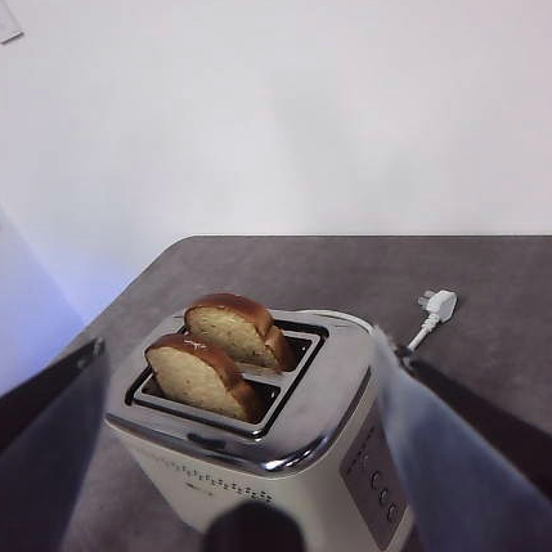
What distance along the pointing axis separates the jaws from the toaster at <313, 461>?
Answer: 195 millimeters
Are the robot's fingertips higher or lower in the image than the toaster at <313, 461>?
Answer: Higher
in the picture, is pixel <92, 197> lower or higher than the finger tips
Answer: Higher
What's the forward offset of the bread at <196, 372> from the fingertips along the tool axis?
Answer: 281 millimeters
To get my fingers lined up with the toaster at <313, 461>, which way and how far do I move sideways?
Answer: 47 millimeters to the right
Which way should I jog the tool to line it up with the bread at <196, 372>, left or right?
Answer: Left
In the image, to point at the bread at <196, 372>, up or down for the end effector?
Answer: Down
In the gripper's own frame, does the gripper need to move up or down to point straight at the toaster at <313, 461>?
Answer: Down
